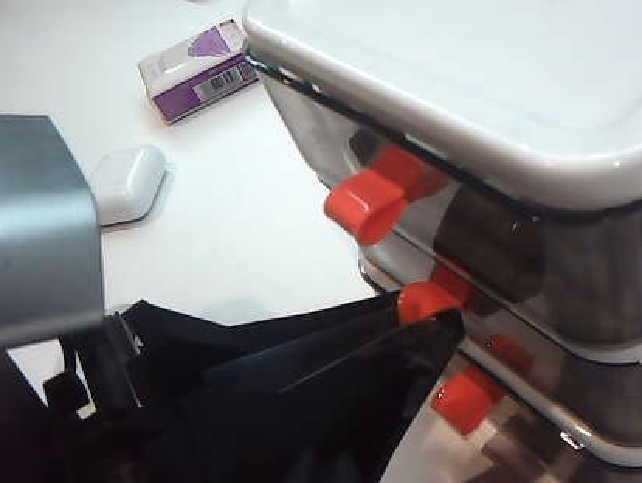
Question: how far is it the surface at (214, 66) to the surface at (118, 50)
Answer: 170 mm.

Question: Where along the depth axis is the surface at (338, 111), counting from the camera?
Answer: 166 mm.

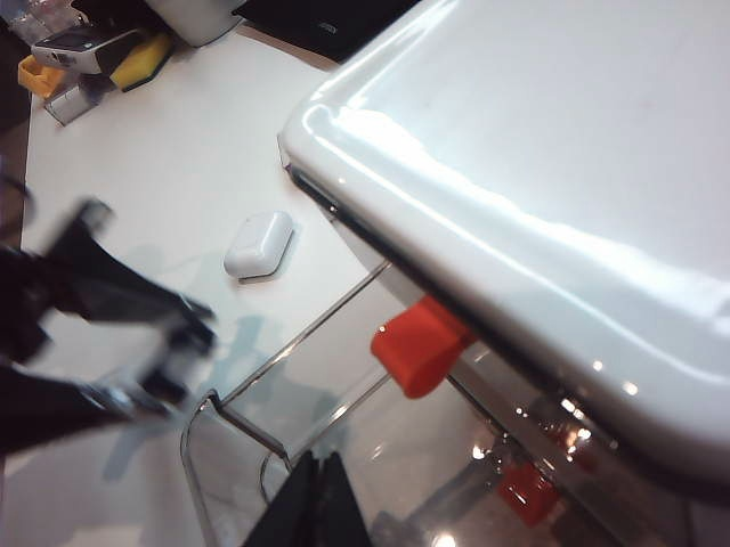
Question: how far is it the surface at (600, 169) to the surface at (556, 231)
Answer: 14 mm.

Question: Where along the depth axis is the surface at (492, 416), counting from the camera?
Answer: 229 mm.

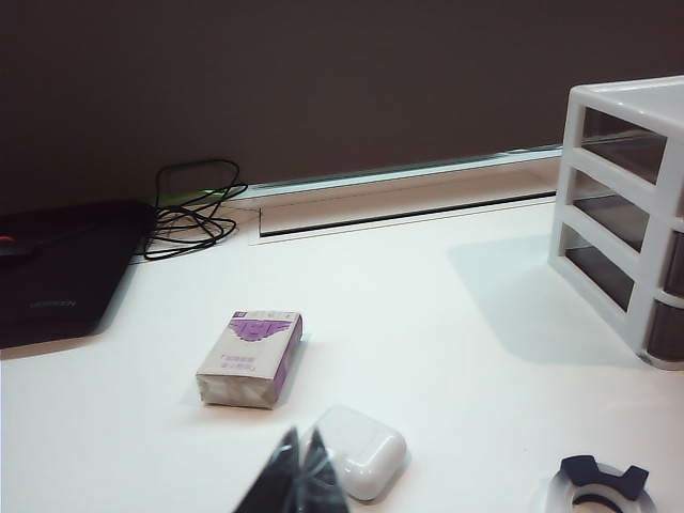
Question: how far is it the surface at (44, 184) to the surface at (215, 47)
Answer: 292 mm.

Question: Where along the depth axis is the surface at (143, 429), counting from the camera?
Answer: 321 mm.

